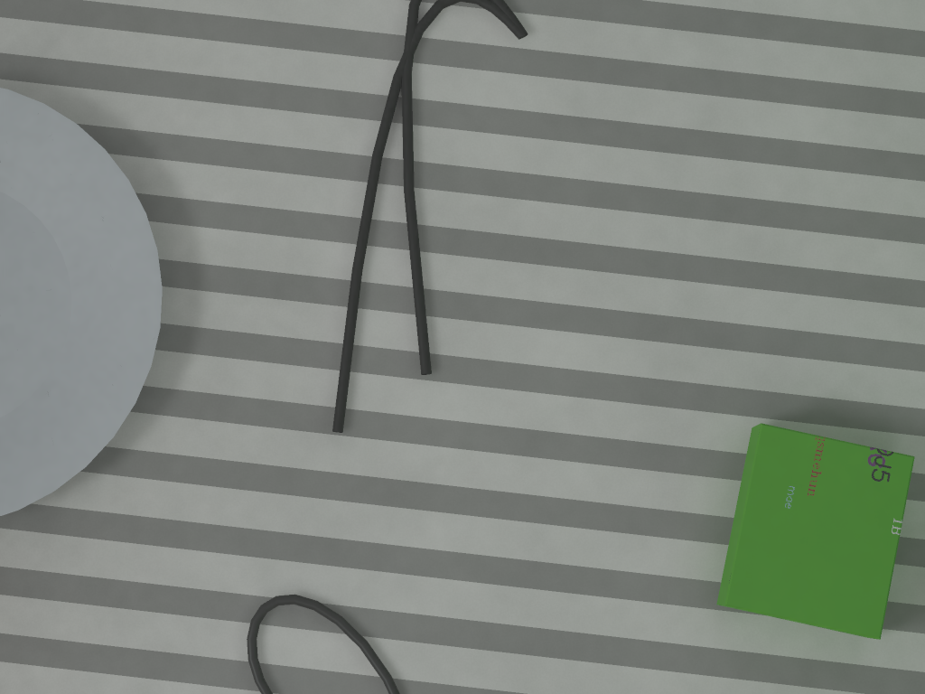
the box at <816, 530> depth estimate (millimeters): 840
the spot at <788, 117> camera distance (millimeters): 893
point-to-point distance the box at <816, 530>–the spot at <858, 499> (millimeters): 24
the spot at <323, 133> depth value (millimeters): 892
